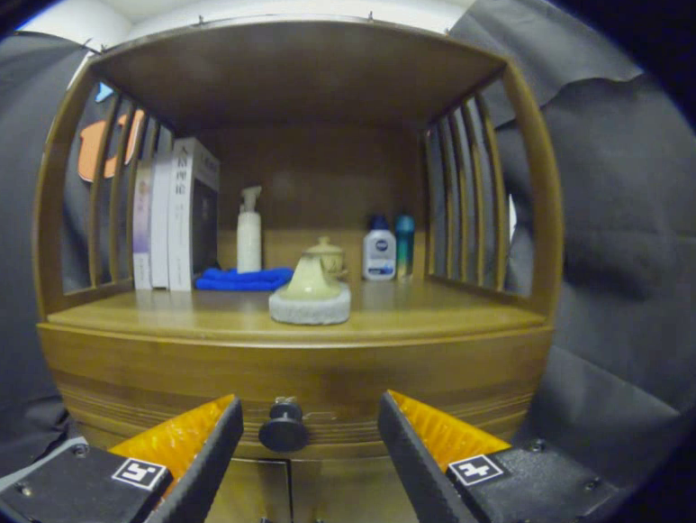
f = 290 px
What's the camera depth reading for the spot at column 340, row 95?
42.3 centimeters

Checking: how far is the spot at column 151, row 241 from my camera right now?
36.7 centimeters

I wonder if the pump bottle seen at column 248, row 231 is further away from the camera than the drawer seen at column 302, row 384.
yes

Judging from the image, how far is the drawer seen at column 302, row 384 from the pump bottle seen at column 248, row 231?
36.4 centimeters

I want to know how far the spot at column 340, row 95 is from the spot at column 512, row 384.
53.6 centimeters

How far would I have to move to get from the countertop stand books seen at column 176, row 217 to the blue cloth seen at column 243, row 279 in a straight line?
15.0 centimeters

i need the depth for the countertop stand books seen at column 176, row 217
37.1 centimeters

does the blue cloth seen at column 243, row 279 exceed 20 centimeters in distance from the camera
yes

